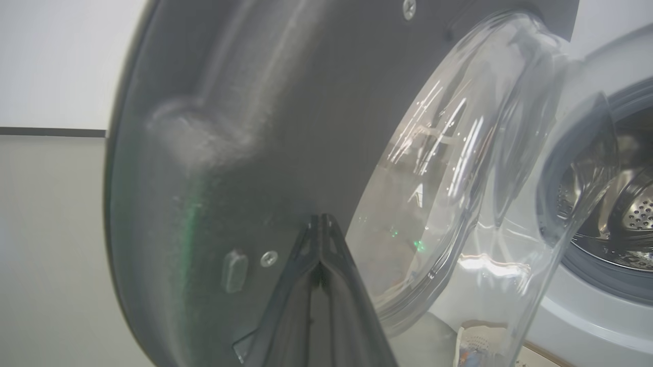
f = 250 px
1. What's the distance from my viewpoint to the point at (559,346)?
About 0.411 m
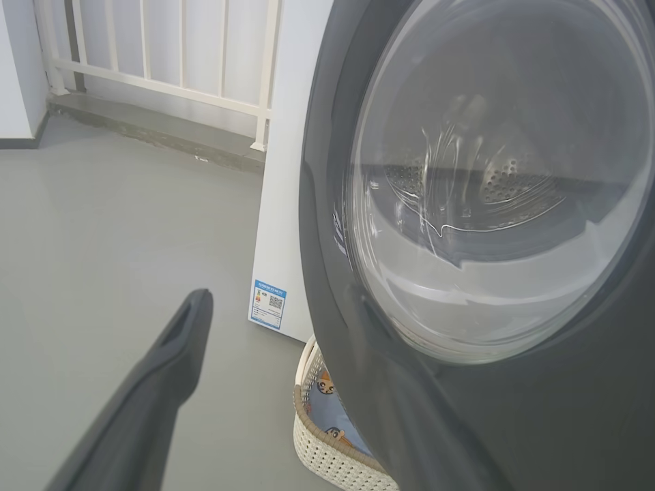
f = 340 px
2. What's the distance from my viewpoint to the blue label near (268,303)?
About 0.640 m
